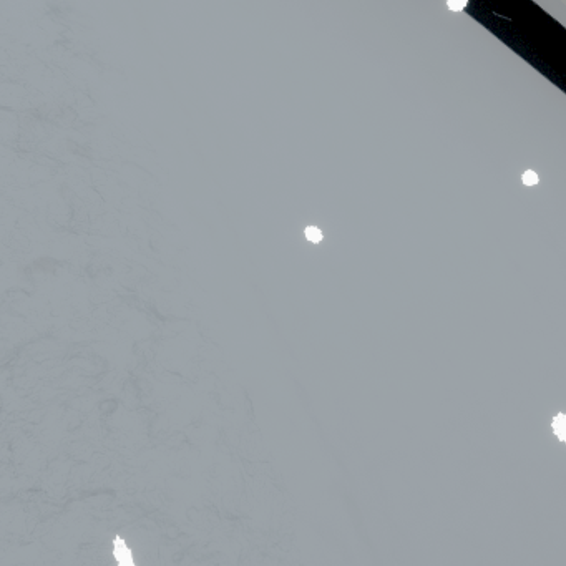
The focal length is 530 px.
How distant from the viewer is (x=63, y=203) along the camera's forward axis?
2.89m

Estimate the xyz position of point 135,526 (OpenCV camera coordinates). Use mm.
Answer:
(-573, 951, 2312)

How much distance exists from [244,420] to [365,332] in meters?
1.11

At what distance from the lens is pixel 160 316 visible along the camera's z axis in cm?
283

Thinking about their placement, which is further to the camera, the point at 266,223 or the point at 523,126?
the point at 523,126

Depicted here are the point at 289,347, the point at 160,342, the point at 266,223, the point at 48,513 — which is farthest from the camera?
the point at 266,223

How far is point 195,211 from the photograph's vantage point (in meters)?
3.40

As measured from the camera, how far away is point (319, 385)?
318 cm

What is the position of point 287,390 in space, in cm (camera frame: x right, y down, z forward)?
(4, 58, 306)

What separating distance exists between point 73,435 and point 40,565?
1.49 ft

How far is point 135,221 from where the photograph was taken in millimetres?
3057

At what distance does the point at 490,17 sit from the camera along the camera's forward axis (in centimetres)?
885

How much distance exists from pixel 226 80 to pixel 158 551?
3320 mm

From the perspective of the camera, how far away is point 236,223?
3.51 metres

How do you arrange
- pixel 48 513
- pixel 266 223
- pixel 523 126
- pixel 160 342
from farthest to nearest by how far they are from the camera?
pixel 523 126
pixel 266 223
pixel 160 342
pixel 48 513

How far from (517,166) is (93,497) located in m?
5.63

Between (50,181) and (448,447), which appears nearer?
(50,181)

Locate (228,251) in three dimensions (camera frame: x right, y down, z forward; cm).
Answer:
(-33, -22, 336)

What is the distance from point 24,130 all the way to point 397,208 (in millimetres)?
2827

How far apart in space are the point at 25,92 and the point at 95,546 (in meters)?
2.42

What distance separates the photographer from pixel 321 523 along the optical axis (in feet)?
9.13

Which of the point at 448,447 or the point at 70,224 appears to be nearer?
the point at 70,224

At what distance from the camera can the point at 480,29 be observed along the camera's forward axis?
8.20 metres
